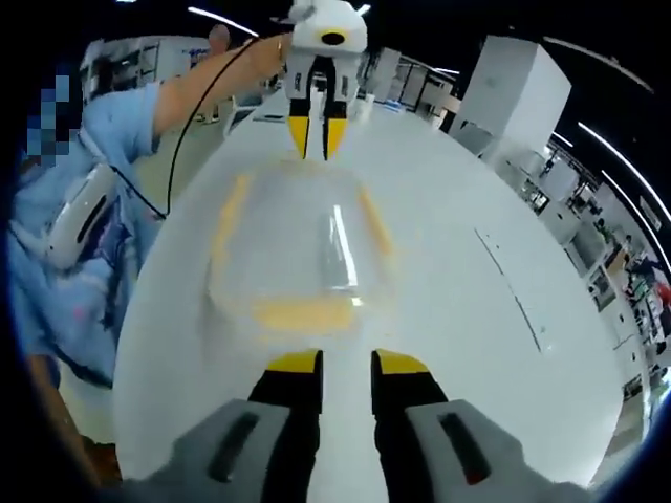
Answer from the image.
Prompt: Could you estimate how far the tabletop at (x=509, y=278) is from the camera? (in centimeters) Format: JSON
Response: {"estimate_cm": 33.9}

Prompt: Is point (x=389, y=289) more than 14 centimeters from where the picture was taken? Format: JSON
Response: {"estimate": true}

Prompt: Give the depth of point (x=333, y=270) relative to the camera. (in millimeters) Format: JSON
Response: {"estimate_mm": 259}

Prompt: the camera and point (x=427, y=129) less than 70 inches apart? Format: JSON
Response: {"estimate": true}

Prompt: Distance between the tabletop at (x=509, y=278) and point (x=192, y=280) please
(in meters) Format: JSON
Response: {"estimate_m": 0.497}

